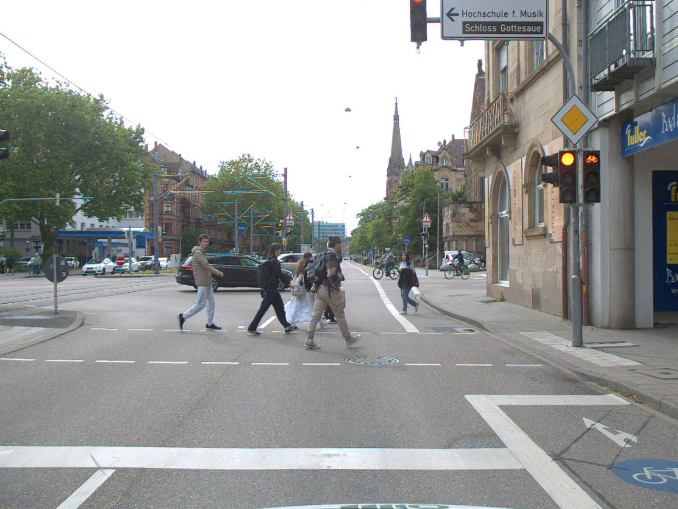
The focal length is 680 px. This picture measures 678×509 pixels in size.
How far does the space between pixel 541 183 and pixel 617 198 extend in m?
4.65

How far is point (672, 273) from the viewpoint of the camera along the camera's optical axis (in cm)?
1337

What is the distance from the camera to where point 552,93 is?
15.7m

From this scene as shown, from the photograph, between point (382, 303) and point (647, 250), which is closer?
point (647, 250)

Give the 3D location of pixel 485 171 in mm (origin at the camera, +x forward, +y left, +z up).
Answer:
(23074, -4991, 2698)

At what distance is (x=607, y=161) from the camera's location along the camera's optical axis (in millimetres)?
13349

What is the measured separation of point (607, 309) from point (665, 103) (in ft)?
12.7

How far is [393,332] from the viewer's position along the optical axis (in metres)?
13.4

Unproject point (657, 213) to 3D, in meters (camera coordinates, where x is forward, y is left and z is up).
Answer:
(13.38, -6.30, 0.78)

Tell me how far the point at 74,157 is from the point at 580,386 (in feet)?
237

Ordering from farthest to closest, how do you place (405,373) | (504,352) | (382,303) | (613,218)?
1. (382,303)
2. (613,218)
3. (504,352)
4. (405,373)

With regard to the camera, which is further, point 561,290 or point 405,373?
point 561,290

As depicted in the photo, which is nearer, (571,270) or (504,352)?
(504,352)

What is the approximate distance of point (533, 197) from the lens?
17782 mm

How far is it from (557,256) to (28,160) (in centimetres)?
6581

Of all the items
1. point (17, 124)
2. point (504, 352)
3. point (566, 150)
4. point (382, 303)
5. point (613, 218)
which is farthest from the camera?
point (17, 124)

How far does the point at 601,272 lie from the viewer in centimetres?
1338

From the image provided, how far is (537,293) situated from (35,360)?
39.4ft

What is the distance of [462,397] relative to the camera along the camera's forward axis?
715 centimetres

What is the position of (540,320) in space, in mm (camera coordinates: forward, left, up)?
(14514, -4317, -1347)

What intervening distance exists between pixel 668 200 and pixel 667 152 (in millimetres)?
904

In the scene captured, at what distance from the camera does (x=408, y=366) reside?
29.7 ft

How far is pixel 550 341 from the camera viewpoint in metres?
11.8
